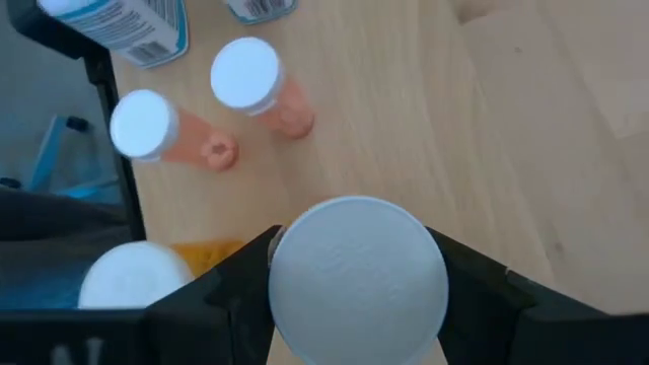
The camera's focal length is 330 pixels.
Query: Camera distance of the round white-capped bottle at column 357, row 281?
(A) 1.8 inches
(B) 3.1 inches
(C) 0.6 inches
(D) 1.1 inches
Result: B
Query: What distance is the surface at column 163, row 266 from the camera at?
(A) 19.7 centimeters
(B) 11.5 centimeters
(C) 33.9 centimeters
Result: B
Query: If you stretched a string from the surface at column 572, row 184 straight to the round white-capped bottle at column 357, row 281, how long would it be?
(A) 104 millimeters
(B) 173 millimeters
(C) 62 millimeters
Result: B
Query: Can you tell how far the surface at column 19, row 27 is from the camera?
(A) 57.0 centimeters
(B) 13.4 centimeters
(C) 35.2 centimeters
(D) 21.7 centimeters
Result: D
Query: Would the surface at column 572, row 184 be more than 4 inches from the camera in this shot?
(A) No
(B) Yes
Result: B
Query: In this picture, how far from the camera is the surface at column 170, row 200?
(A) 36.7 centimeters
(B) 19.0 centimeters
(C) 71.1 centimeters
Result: B
